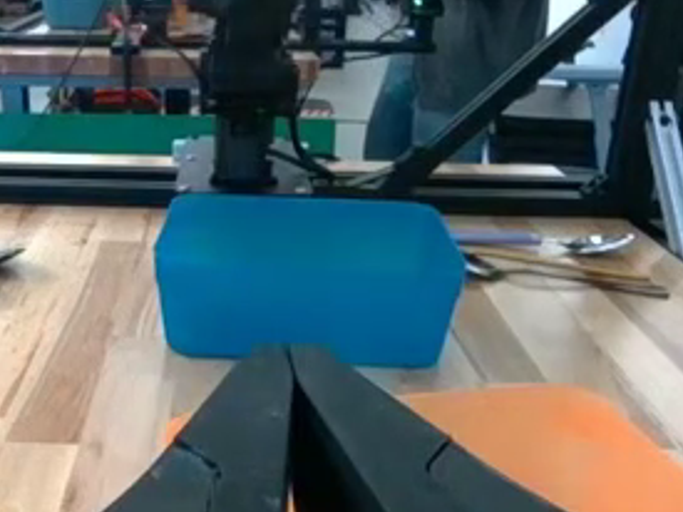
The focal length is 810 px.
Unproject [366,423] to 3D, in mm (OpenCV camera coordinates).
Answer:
(2, 16, 81)

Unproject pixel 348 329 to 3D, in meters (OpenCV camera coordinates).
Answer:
(0.002, 0.045, 0.499)

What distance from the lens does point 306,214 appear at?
552 mm

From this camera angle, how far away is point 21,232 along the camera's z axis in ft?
2.185

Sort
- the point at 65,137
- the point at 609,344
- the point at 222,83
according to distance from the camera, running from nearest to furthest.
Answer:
the point at 609,344 < the point at 222,83 < the point at 65,137

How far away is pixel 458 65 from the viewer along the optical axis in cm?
189.2

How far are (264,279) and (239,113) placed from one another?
29.2cm

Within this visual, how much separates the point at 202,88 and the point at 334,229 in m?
0.244

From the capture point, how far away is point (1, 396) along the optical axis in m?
0.432

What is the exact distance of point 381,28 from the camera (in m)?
1.947

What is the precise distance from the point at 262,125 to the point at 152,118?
3.518 feet

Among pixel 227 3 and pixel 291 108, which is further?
pixel 291 108

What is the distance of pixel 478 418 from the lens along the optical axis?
0.460m

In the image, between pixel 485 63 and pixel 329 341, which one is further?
pixel 485 63

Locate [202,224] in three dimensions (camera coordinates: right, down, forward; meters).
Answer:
(-0.092, -0.020, 0.521)

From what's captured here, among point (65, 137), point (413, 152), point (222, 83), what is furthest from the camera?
point (65, 137)

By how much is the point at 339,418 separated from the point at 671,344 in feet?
1.759

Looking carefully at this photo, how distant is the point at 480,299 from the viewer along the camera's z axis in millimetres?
615

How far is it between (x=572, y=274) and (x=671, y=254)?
111 millimetres

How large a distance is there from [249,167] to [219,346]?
0.286 m

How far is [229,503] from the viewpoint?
63 millimetres

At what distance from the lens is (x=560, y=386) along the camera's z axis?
1.649ft

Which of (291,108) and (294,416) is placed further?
(291,108)
